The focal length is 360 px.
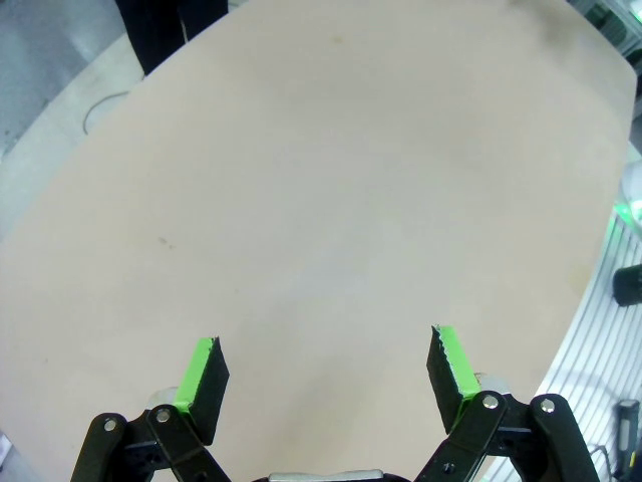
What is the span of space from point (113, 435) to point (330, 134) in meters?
0.376

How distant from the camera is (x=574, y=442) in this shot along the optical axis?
0.067 metres

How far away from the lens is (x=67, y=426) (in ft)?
0.965

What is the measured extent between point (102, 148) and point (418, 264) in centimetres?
39.1

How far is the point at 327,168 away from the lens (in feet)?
1.283

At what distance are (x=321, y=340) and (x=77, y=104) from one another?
176.0cm

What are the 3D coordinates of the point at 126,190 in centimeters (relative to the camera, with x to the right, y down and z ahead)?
(-21.7, -6.3, 36.4)

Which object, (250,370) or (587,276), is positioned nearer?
(250,370)

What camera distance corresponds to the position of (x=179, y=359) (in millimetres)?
329

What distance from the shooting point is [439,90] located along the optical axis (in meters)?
0.434

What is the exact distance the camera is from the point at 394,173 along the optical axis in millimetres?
397

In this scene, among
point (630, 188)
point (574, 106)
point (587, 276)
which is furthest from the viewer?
point (630, 188)

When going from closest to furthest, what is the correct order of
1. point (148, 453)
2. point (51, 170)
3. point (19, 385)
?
point (148, 453) < point (19, 385) < point (51, 170)

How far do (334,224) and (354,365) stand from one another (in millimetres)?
144

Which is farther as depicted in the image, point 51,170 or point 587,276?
point 51,170

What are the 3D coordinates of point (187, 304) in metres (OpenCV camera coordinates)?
(-0.133, 0.058, 0.343)

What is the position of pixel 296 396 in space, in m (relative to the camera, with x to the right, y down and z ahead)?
(-0.024, 0.145, 0.331)

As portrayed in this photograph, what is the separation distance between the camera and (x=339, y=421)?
328 millimetres

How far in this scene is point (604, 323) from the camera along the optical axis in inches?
21.33

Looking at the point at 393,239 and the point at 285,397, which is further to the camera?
the point at 393,239

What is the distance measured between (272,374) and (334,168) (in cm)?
22.5

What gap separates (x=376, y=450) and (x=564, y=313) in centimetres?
27.9

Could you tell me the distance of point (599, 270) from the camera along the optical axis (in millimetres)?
571
